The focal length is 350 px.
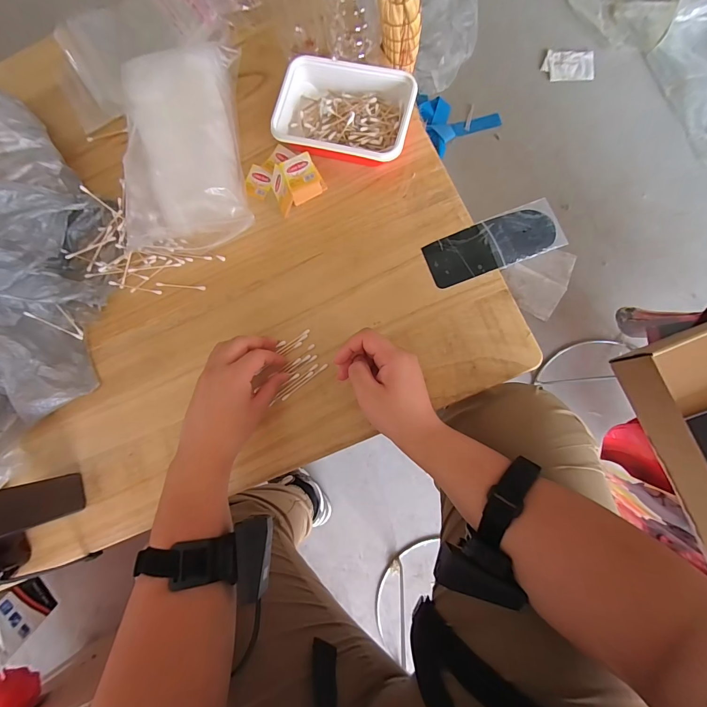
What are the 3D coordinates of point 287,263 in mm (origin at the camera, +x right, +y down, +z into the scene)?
(-86, -117, 457)

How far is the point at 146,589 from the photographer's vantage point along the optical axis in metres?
0.30

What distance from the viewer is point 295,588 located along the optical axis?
42.6 cm

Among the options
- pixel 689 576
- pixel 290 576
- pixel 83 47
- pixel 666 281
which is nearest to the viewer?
pixel 689 576

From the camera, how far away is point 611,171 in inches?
36.45

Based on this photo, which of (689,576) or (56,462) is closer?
(689,576)

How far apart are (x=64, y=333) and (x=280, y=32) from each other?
49.7 cm

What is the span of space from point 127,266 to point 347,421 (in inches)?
14.19

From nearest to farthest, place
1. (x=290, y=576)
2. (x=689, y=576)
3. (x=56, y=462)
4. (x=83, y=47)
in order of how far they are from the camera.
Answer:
(x=689, y=576) → (x=290, y=576) → (x=56, y=462) → (x=83, y=47)

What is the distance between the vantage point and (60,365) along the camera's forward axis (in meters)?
0.45

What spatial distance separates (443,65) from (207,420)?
1.25 meters

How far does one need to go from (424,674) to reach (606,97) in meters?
1.39

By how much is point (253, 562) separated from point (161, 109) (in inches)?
21.26

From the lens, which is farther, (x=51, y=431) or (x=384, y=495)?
(x=384, y=495)

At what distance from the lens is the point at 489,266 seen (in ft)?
1.43

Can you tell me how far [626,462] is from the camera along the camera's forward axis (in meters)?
0.58

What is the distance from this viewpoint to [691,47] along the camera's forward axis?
999 mm

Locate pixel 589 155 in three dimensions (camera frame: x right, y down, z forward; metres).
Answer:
(0.632, -0.531, 0.943)

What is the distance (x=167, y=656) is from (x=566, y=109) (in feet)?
4.61

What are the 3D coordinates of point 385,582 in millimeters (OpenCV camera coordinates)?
(80, 573, 880)

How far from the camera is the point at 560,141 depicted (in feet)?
3.16

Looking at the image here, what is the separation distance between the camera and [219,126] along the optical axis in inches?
17.60

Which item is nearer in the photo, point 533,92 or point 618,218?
point 618,218
